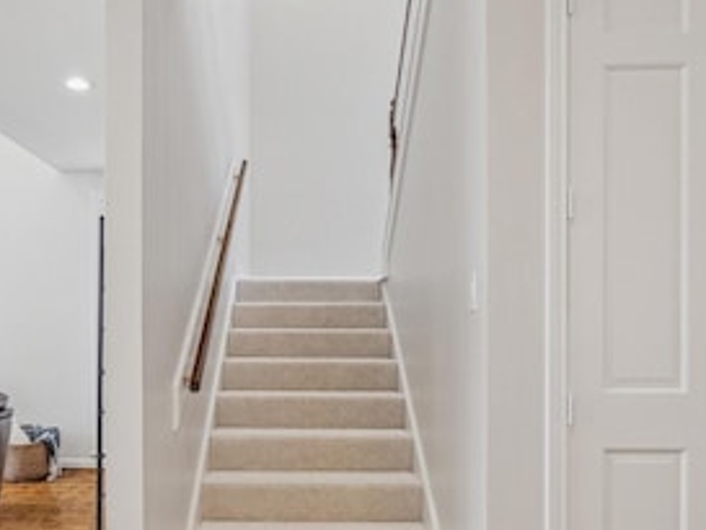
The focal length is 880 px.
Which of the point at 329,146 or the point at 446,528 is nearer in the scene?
the point at 446,528

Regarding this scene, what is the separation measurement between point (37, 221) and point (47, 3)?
3935 mm

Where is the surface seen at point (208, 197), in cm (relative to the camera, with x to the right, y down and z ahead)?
(-73, -33, 437)

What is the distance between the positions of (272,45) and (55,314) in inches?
115

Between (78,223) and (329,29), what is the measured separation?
269 cm

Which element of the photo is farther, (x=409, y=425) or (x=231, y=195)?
(x=231, y=195)

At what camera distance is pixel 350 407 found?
4123 mm

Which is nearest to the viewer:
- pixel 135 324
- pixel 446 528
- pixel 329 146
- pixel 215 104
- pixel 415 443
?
pixel 135 324

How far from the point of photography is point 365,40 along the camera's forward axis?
6877 millimetres

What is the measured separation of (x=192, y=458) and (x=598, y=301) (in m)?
1.76

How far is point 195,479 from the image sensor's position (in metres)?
3.51

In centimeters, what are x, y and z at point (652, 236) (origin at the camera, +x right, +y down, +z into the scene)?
(86, -7, 266)

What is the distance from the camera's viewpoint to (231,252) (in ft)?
16.7

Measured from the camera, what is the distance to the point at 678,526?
2.57m

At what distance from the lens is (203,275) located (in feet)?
13.6

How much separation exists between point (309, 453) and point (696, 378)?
1799 mm

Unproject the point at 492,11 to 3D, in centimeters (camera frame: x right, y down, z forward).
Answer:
(40, -73, 271)

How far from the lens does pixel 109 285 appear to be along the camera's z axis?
8.71 feet

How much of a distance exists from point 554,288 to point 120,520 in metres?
1.47

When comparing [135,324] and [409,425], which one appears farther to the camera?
[409,425]

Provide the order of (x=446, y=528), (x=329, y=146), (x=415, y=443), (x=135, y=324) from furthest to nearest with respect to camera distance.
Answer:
(x=329, y=146)
(x=415, y=443)
(x=446, y=528)
(x=135, y=324)

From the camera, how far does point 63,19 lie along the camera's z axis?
4121 mm

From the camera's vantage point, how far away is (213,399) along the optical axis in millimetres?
4109
